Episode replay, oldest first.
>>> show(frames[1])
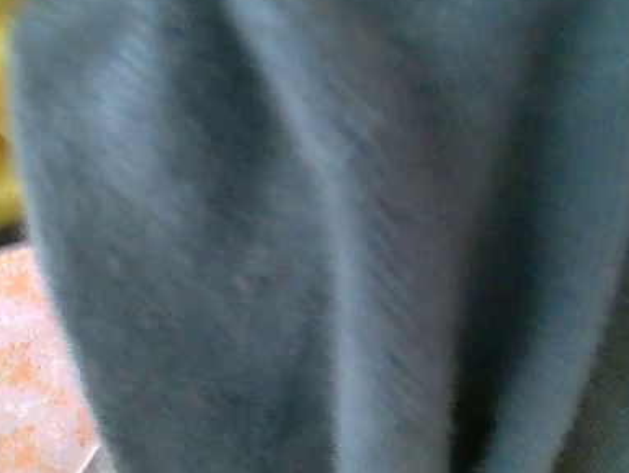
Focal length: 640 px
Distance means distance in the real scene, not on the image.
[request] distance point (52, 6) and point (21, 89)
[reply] Approximately 0.5 cm
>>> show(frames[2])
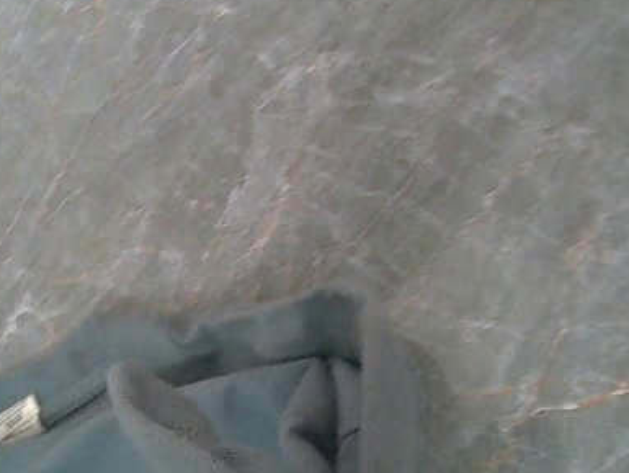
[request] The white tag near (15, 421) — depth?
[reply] Approximately 28.1 cm
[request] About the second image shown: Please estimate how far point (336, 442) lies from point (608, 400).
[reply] Approximately 9.9 cm
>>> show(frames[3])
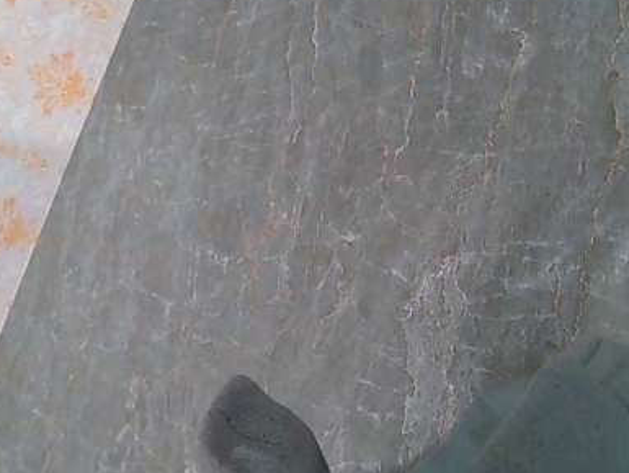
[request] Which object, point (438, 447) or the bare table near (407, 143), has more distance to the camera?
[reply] The bare table near (407, 143)
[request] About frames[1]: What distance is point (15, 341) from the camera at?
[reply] Approximately 65.1 cm
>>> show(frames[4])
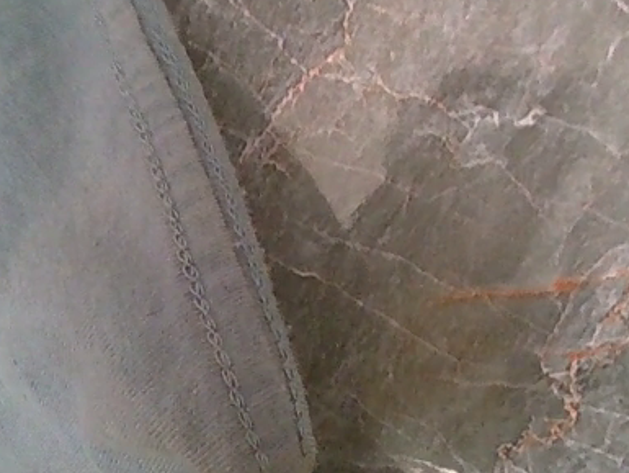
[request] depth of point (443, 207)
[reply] Approximately 10.2 cm
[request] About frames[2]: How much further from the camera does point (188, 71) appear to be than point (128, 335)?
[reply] Approximately 4.7 cm
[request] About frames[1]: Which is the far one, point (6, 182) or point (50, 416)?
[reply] Point (50, 416)
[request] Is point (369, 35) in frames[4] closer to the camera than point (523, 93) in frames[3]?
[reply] Yes
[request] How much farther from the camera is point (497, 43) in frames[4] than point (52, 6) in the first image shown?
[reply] 6.2 cm
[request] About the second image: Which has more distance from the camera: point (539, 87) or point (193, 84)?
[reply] Point (193, 84)
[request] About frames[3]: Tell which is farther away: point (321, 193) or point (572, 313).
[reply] Point (321, 193)
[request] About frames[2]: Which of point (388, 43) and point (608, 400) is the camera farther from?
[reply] Point (388, 43)
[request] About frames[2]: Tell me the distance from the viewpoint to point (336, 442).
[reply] Approximately 23.8 cm
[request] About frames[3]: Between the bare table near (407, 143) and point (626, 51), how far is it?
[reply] Approximately 11.6 cm
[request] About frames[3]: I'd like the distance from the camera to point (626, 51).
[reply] Approximately 31.3 cm
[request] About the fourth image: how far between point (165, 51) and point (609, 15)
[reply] Approximately 6.6 cm
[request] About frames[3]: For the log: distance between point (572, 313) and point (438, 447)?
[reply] Approximately 9.2 cm
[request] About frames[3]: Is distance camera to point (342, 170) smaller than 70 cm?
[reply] Yes
